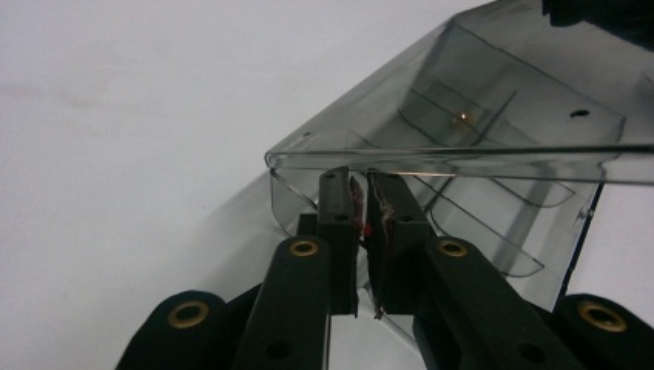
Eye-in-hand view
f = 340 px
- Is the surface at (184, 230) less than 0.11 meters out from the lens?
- No.
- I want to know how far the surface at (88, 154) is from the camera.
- Approx. 0.186 meters.
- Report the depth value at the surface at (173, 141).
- Approx. 0.199 meters.
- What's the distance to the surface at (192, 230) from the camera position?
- Approx. 0.169 meters.
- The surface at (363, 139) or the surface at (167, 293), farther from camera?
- The surface at (363, 139).
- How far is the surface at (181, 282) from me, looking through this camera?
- Approx. 0.154 meters.
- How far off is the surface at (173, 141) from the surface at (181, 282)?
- Approx. 0.088 meters.
